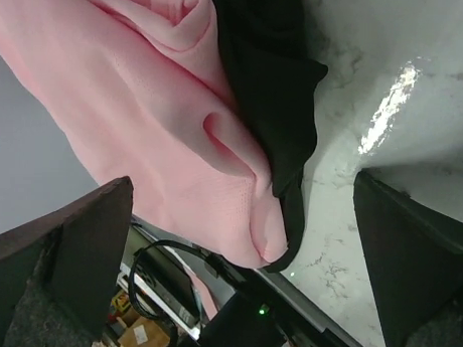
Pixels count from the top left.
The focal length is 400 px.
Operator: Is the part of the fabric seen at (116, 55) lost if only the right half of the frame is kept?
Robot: yes
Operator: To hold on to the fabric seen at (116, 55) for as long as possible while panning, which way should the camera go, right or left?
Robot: left
